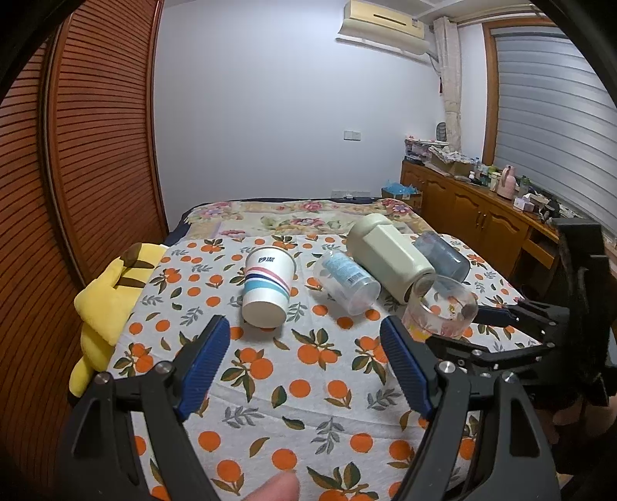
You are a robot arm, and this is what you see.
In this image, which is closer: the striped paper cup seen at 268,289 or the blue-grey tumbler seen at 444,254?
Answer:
striped paper cup
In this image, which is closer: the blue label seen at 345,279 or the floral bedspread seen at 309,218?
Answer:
blue label
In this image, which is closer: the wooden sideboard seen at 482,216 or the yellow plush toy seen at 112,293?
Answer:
yellow plush toy
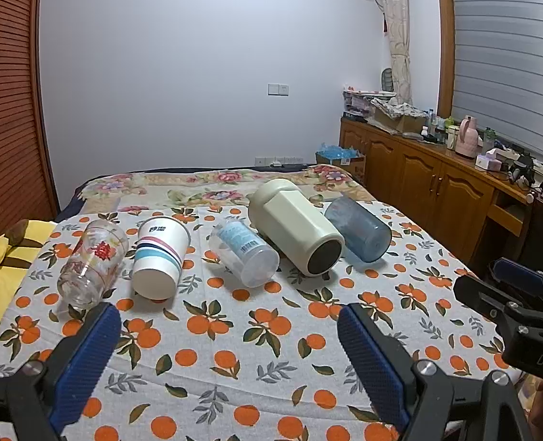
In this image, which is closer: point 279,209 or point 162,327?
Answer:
point 162,327
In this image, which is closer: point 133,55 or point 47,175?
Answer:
point 47,175
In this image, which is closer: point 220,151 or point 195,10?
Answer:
point 195,10
